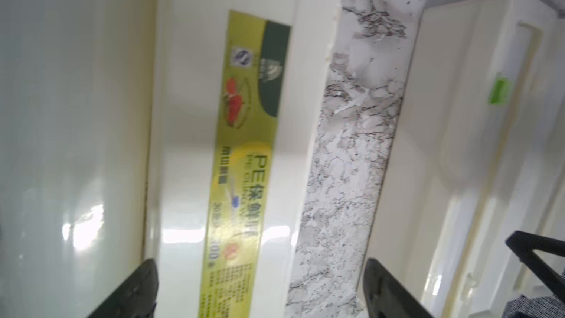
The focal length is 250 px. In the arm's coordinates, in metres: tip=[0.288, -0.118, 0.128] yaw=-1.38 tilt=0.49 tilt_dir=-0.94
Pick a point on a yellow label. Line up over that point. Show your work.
Yellow label: pixel (258, 38)
Where the gripper would land: (226, 222)
Offset right in the image ≈ 0.017 m
Offset up in the image ≈ 0.081 m
Image right, in the arm's axes = (cos(yaw), sin(yaw)) = (cos(-1.38), sin(-1.38)) = (0.190, -0.982)
Image up, in the arm's axes = (-sin(yaw), cos(yaw)) = (0.982, 0.190)
Move = offset right × image right + offset up × image up = 0.017 × (0.190, -0.982) + 0.081 × (0.982, 0.190) = (0.083, -0.001) m
Goal = tip + move = (0.288, -0.118) + (0.083, -0.001) = (0.371, -0.119) m
Length of the move = √(0.083² + (-0.001)²) = 0.083 m
Already lined up (within 0.02 m)? 0.083 ≥ 0.02, so no
